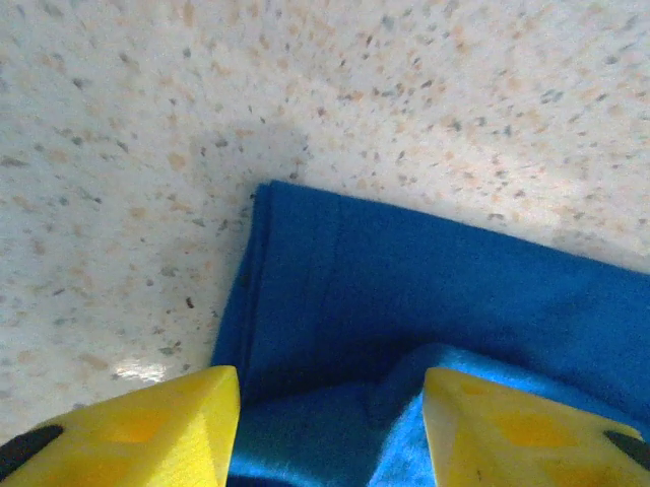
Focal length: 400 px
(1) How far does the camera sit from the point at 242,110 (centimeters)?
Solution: 10.5 cm
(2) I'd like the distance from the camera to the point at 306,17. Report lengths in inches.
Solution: 4.1 in
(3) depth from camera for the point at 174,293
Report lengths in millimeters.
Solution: 111 mm
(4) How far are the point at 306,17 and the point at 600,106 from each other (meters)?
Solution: 0.095 m
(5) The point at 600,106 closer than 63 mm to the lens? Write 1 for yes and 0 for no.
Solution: 0
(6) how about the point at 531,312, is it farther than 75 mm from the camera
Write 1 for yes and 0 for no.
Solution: 1
